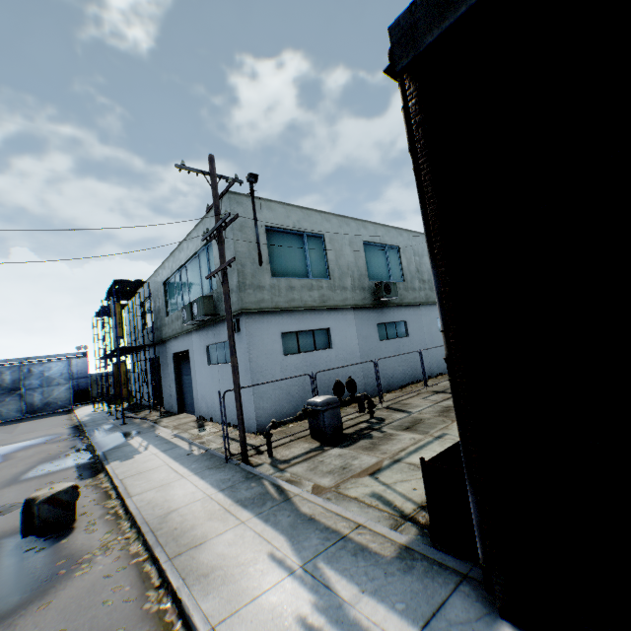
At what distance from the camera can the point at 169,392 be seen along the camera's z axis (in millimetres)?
21953

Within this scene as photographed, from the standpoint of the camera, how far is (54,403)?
35.0 m

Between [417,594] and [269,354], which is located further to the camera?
[269,354]

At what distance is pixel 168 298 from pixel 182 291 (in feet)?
10.6

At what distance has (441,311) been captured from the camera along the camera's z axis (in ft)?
13.4

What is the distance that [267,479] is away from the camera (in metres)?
8.03

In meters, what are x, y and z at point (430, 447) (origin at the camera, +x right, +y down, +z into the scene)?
(3.17, 3.64, 8.72)

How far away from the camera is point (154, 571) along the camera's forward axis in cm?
529

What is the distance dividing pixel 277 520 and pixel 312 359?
8.81 meters

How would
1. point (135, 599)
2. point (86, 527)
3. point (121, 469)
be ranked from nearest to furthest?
point (135, 599) < point (86, 527) < point (121, 469)

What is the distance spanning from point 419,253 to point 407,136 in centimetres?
1840

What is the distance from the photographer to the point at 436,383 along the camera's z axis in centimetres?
1878

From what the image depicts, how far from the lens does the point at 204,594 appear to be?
4402 mm

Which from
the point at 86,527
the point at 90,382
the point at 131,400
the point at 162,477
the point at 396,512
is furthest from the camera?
the point at 90,382

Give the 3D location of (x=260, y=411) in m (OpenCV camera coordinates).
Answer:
(-2.19, 3.84, 12.62)

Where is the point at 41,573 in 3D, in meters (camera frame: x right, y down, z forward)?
(-4.97, 4.69, 5.73)

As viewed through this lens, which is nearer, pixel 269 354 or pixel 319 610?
pixel 319 610

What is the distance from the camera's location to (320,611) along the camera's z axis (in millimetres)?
3850

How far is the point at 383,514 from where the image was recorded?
18.9 feet

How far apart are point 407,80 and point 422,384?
17451 mm

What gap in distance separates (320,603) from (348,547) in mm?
1100

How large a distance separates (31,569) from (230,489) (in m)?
3.75

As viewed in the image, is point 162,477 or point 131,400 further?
point 131,400
